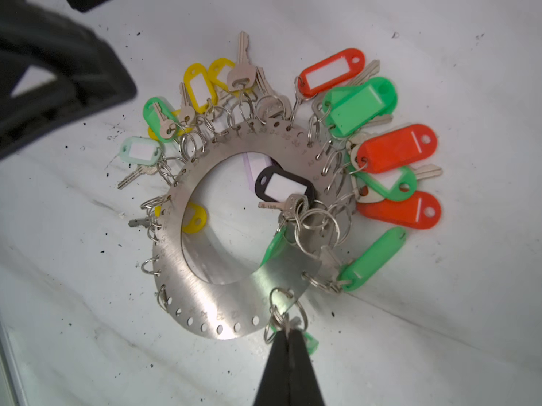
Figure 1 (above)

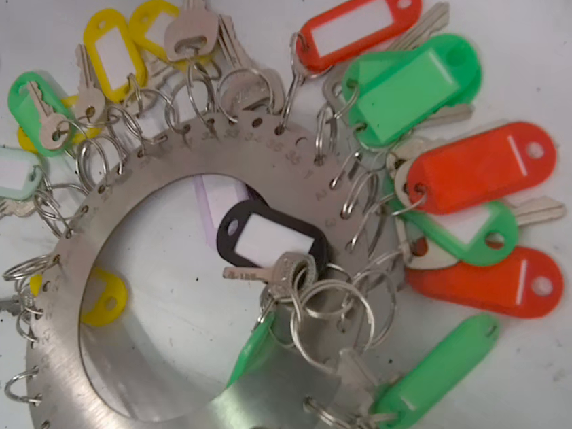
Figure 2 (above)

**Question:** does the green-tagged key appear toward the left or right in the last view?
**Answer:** right

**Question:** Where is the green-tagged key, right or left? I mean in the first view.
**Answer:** right

